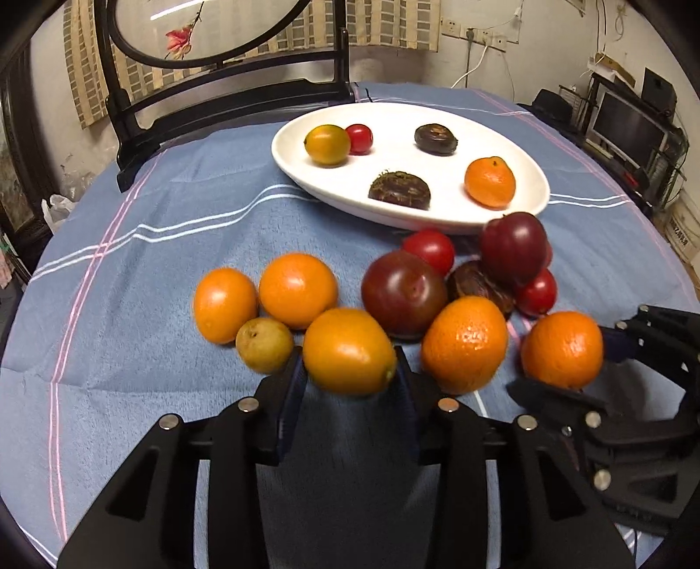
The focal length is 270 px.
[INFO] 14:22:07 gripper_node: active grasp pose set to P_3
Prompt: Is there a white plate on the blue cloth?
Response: Yes, a white plate is resting on the blue cloth.

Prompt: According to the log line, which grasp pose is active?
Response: P_3

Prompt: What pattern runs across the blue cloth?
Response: The blue cloth has thin white and pink stripes running across it.

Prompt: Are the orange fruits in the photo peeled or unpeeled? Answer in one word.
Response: Unpeeled

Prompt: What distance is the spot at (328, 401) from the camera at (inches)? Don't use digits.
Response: four inches

